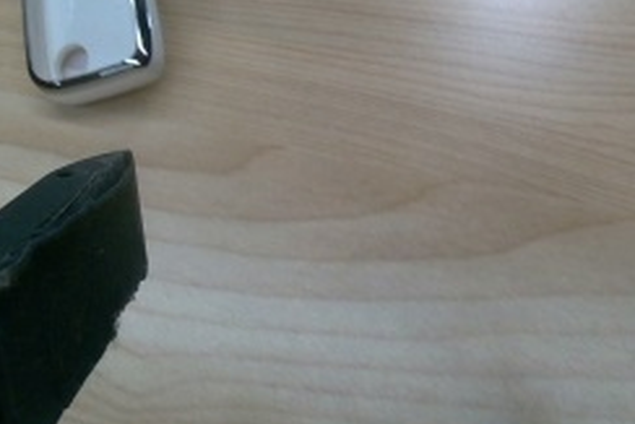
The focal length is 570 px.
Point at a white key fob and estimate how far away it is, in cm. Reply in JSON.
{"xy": [89, 3], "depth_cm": 17.8}
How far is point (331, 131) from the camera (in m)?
0.18
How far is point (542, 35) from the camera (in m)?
0.20
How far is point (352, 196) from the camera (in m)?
0.16
